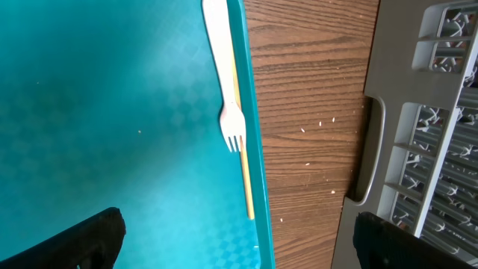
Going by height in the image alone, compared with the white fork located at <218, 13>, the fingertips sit lower.
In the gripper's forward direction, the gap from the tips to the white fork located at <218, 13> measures 6.7 inches.
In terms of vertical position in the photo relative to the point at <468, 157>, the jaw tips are further down.
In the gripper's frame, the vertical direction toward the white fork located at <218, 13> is up.
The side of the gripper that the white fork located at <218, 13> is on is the left.
